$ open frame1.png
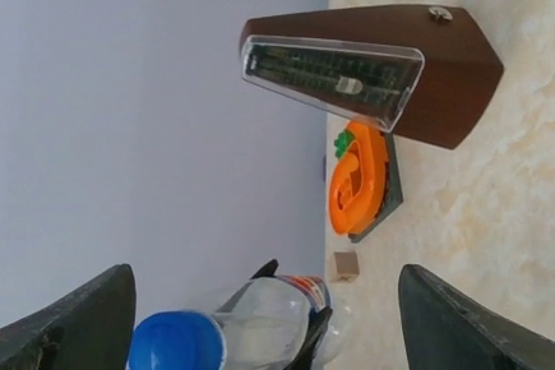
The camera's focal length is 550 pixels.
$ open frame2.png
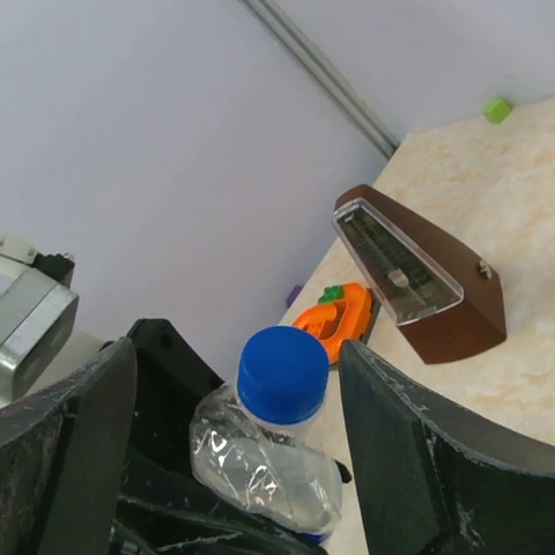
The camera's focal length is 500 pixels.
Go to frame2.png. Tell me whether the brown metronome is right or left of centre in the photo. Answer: right
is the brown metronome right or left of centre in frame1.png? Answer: right
